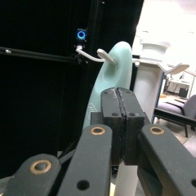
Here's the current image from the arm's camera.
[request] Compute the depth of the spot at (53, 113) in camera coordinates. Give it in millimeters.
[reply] 1369 millimeters.
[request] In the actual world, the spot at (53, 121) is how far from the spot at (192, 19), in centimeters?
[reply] 446.7 centimeters.
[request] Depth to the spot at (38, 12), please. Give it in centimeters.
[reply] 108.3 centimeters.
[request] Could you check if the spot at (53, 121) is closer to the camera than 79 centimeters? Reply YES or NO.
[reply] NO.
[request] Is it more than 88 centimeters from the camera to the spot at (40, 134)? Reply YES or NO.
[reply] YES.
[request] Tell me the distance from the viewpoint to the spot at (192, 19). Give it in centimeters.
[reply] 426.2 centimeters.
